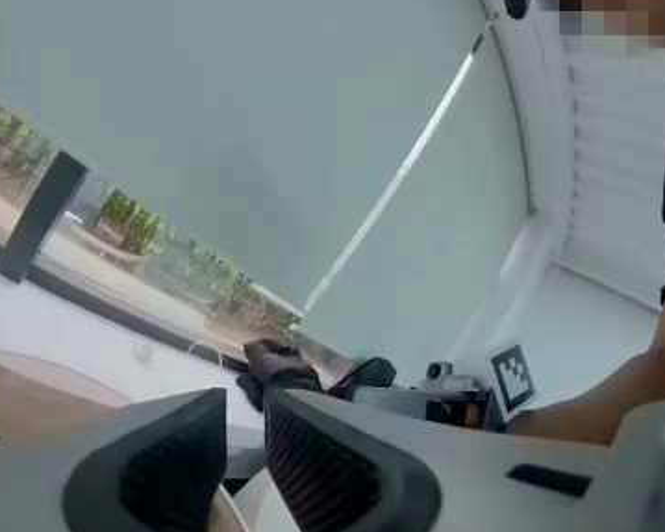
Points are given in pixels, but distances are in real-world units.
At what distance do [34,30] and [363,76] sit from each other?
35.30 inches

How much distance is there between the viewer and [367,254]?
1.102 meters

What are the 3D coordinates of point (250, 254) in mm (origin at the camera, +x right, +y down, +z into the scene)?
(-228, -31, 766)

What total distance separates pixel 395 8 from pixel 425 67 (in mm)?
256

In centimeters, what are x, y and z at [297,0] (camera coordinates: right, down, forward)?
(-4.6, -71.9, 58.6)

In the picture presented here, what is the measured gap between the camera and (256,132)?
65.0 cm

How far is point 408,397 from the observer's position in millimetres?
225

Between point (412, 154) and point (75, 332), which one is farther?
point (412, 154)

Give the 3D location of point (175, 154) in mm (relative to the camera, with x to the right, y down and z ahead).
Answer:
(-348, -259, 538)

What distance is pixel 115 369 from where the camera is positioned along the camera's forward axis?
51.3 cm

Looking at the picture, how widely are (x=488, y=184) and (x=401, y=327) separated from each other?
99.8 cm

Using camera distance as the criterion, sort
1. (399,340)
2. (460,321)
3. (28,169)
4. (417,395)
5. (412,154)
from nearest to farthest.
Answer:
(417,395), (28,169), (412,154), (399,340), (460,321)

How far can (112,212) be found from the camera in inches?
25.06

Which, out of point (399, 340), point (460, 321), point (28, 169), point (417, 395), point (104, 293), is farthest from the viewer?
point (460, 321)

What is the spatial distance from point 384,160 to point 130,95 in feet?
2.700

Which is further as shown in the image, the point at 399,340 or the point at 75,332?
the point at 399,340

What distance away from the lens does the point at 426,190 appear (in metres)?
1.225

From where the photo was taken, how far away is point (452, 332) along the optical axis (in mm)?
2095

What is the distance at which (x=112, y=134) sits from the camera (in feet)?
1.410

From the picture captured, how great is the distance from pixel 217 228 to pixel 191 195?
0.114 m

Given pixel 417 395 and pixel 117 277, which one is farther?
pixel 117 277

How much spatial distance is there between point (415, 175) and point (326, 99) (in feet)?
1.739

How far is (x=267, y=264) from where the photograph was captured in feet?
2.680
